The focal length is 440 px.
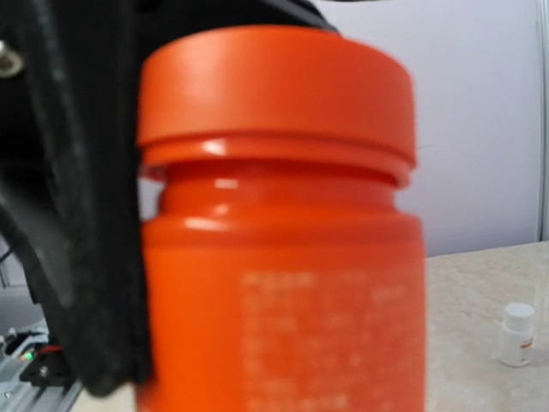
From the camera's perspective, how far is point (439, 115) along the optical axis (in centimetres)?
69.0

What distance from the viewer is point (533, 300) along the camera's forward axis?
50.6 centimetres

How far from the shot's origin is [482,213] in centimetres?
72.9

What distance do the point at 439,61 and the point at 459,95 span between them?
2.62 inches

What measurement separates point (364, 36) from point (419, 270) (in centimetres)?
66.8

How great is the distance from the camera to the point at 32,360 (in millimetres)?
474

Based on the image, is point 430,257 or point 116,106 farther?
point 430,257

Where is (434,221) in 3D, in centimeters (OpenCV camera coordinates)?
(28.3, 2.6, 72.8)

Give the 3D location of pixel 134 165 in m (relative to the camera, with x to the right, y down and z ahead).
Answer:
(-0.020, -0.006, 0.064)

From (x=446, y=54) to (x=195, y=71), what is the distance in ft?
2.361

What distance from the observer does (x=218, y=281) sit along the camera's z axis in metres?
0.053

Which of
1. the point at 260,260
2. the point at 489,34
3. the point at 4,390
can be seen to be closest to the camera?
the point at 260,260

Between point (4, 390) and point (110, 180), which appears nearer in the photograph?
point (110, 180)

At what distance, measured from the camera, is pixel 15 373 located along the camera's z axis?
0.459 meters

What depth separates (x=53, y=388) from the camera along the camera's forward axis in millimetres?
434

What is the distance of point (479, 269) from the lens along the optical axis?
621 millimetres

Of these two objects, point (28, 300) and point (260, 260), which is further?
point (28, 300)

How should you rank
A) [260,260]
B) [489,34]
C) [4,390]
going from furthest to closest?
1. [489,34]
2. [4,390]
3. [260,260]

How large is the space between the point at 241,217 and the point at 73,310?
0.104 ft

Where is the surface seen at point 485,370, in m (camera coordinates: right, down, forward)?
(0.214, 0.163, 0.394)

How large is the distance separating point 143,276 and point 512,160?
0.794 metres

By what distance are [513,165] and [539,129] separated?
0.271 ft

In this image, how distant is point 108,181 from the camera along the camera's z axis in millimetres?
61
